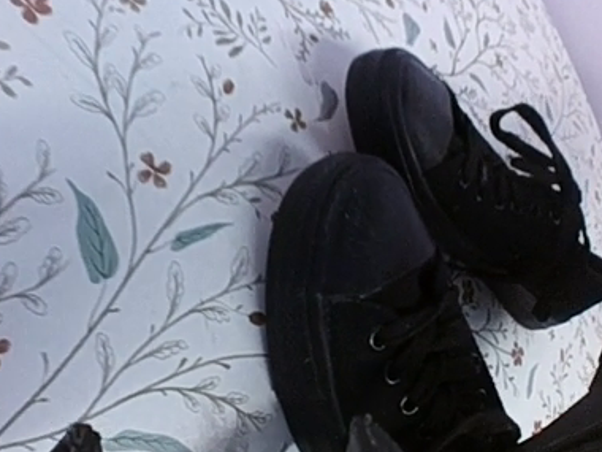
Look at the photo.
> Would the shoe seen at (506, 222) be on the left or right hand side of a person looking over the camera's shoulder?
Right.
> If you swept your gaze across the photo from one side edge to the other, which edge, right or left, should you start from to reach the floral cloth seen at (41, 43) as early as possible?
Left.
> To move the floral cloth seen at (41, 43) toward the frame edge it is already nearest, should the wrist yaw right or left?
Right.
